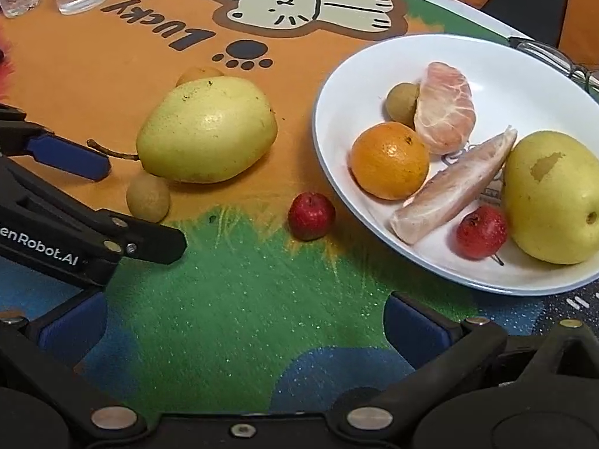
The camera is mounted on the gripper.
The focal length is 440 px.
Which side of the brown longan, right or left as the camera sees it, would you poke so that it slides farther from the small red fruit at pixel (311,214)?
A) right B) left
A) right
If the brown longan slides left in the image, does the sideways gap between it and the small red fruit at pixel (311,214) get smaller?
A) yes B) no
B) no
